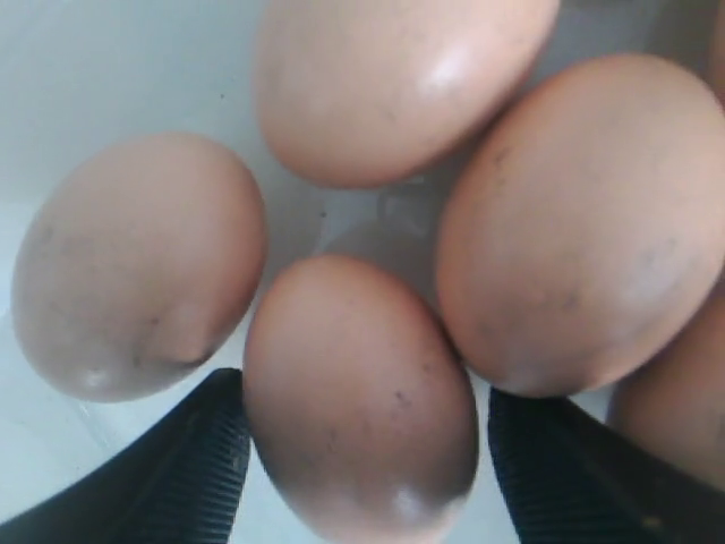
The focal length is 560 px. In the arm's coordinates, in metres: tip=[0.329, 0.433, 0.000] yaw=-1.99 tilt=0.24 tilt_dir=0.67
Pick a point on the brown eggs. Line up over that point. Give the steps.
Brown eggs: pixel (363, 408)
Going straight down, the gripper lands at: (368, 407)
Offset right in the picture: about 0.004 m
Offset up in the picture: about 0.016 m
Picture right, in the arm's axes = (cos(yaw), sin(yaw)) = (cos(-1.99), sin(-1.99)) = (-0.407, -0.913)
Picture up, in the arm's axes = (-sin(yaw), cos(yaw)) = (0.913, -0.407)
Move = offset right * picture right + offset up * picture up = 0.004 * (-0.407, -0.913) + 0.016 * (0.913, -0.407) = (0.013, -0.010) m
Goal = tip + move = (0.329, 0.433) + (0.013, -0.010) = (0.342, 0.423) m
Length of the move = sqrt(0.013^2 + (-0.010)^2) = 0.016 m
Lined up to begin with (within 0.02 m)? 0.016 < 0.02, so yes
